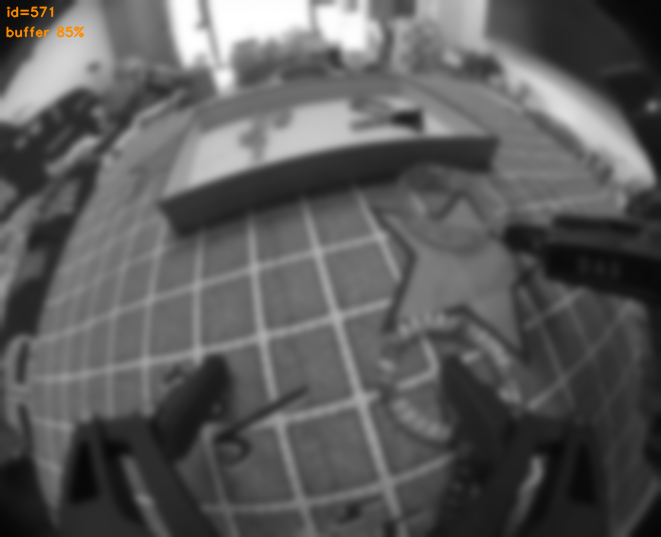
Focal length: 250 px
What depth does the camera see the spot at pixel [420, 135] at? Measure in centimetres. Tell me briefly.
Roughly 22.2cm from the viewpoint.
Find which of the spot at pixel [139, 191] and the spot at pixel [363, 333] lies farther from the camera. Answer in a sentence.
I'd go with the spot at pixel [139, 191].
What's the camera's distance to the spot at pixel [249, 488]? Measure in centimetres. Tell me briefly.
Estimated at 8.5cm.
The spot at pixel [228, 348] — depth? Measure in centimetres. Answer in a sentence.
Its depth is about 12.3cm.
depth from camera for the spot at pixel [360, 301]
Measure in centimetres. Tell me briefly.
Roughly 13.3cm.
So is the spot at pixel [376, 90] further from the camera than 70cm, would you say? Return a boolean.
False
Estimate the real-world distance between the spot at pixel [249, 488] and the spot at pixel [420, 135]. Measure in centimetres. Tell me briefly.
Somewhere around 31.2cm.
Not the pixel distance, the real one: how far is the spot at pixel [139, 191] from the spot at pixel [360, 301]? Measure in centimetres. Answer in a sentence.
The distance is about 27.2cm.
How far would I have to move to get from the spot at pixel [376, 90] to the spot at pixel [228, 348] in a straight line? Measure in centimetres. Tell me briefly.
Straight line: 36.9cm.
